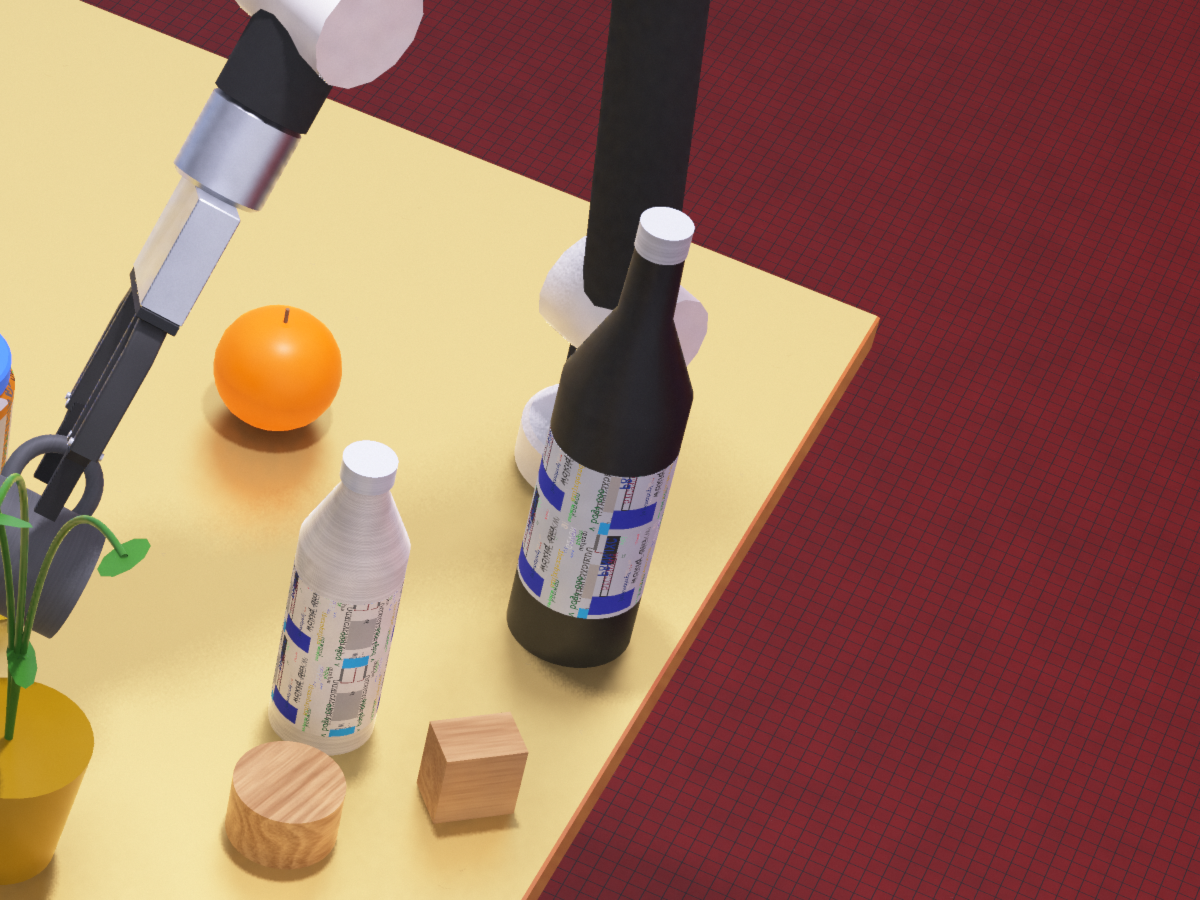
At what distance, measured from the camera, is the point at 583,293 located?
2188mm

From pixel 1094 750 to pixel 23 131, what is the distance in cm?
134.8

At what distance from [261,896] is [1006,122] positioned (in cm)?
236.6

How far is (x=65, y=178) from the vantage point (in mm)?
2419

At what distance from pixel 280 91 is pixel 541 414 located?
17.10 inches

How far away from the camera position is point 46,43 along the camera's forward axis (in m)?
2.532

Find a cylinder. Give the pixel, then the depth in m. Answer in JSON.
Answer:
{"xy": [285, 805], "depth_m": 1.970}

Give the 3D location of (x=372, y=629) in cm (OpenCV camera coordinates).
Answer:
(-12.5, 9.8, 200.0)

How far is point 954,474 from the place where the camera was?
365.1cm

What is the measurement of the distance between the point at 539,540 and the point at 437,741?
0.505ft

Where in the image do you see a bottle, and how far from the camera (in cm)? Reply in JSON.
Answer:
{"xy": [607, 465], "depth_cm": 204.9}

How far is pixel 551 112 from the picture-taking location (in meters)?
4.004

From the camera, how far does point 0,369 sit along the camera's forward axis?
2078 mm

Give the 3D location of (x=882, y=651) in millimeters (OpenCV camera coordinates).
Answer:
(265, 189, 3428)

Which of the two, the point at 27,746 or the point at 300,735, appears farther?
the point at 300,735

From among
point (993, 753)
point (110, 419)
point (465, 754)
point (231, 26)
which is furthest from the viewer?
point (231, 26)

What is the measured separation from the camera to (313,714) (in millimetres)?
2036

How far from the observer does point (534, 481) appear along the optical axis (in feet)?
7.407

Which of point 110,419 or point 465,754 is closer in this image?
point 110,419
